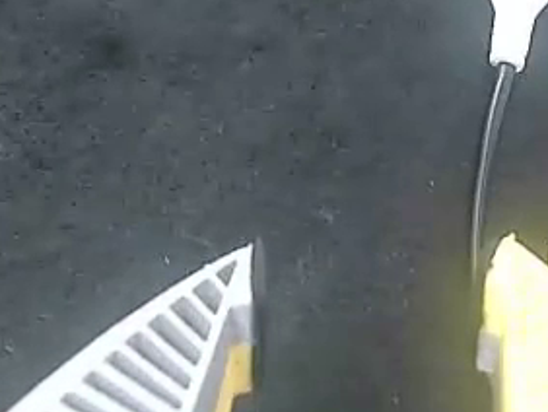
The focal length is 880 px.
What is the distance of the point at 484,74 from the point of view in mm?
221

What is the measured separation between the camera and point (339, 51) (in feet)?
0.696

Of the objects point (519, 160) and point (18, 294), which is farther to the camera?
point (519, 160)

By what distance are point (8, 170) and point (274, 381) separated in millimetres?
69

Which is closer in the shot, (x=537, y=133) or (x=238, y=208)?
(x=238, y=208)

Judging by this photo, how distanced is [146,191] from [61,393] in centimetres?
9.1

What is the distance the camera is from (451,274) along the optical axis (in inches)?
7.90

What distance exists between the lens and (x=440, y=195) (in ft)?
0.677

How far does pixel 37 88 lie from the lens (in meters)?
0.191

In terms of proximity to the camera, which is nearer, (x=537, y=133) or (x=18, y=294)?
(x=18, y=294)

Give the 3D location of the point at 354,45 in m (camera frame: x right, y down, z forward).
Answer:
(0.020, -0.039, 0.214)

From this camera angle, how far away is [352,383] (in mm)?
187

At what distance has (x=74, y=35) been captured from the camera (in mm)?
197

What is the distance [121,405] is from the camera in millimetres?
101

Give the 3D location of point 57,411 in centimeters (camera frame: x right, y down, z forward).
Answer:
(-2.3, 2.2, 9.9)

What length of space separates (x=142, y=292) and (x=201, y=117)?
0.135 feet

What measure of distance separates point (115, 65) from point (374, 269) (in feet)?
0.239

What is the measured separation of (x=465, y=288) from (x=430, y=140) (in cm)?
3.6

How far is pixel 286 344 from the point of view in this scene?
0.186 m

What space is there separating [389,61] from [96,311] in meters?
0.092

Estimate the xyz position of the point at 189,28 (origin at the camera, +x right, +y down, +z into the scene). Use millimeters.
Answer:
(-20, -41, 204)
